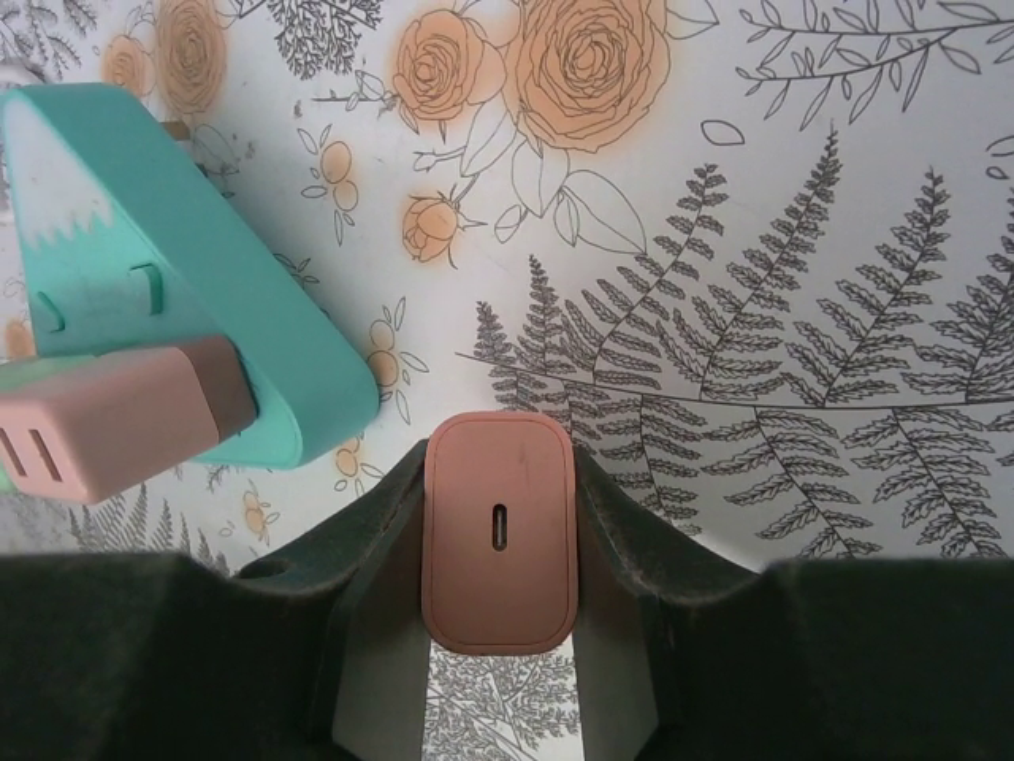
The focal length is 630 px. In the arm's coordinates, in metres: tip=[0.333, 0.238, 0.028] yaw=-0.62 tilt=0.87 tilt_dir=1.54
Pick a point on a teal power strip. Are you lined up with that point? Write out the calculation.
Teal power strip: at (189, 316)
Going straight down, the gripper lands at: (534, 444)
Error right in the picture ~ -0.082 m
Error up in the picture ~ 0.032 m
Picture right, in the arm's axes = (cos(yaw), sin(yaw)) = (cos(-0.62), sin(-0.62)) = (0.814, -0.581)
Picture up, in the arm's axes = (-sin(yaw), cos(yaw)) = (0.581, 0.814)
Move = error right * picture right + error up * picture up = -0.082 * (0.814, -0.581) + 0.032 * (0.581, 0.814) = (-0.048, 0.074) m
Goal = tip + move = (0.333, 0.238) + (-0.048, 0.074) = (0.285, 0.312) m
Distance to move = sqrt((-0.048)**2 + 0.074**2) = 0.088 m
Lined up (within 0.02 m)? 0.088 >= 0.02, so no
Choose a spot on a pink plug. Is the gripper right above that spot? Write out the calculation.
Pink plug: at (498, 541)
Going straight down, the gripper lands at: (534, 444)
Error right in the picture ~ 0.018 m, ignoring height (the point only appears left of the landing spot because of the viewpoint)
Error up in the picture ~ -0.005 m
Picture right, in the arm's axes = (cos(yaw), sin(yaw)) = (cos(-0.62), sin(-0.62)) = (0.814, -0.581)
Picture up, in the arm's axes = (-sin(yaw), cos(yaw)) = (0.581, 0.814)
Move = error right * picture right + error up * picture up = 0.018 * (0.814, -0.581) + (-0.005) * (0.581, 0.814) = (0.012, -0.015) m
Goal = tip + move = (0.333, 0.238) + (0.012, -0.015) = (0.345, 0.223) m
Distance to move = sqrt(0.012**2 + (-0.015)**2) = 0.019 m
Lined up (within 0.02 m)? 0.019 < 0.02, so yes
